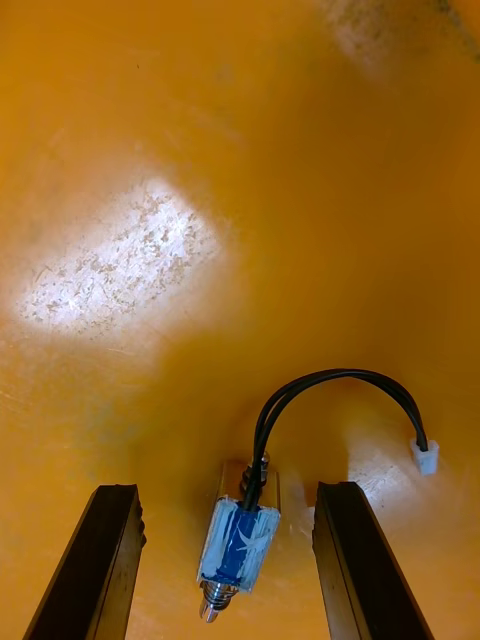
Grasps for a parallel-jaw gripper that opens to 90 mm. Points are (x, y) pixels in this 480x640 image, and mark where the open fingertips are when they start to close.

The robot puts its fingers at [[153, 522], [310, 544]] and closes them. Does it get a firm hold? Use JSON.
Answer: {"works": true}

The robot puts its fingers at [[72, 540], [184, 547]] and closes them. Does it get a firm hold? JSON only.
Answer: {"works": false, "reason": "misses"}

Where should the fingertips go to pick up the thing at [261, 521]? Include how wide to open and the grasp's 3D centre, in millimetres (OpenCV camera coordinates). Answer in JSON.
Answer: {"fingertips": [[167, 510], [301, 541]], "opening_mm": 38, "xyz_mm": [1, 60, 109]}

